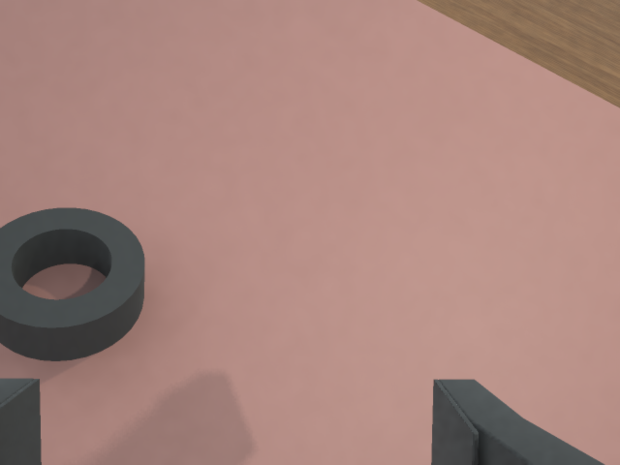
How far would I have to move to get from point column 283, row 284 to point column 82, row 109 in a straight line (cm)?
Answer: 13.8 cm
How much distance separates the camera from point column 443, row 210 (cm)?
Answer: 30.3 cm
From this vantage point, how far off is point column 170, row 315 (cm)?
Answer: 22.7 cm
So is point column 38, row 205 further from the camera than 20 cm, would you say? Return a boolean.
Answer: True
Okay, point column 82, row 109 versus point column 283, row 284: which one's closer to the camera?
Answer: Point column 283, row 284
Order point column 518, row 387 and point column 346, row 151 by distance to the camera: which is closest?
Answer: Point column 518, row 387
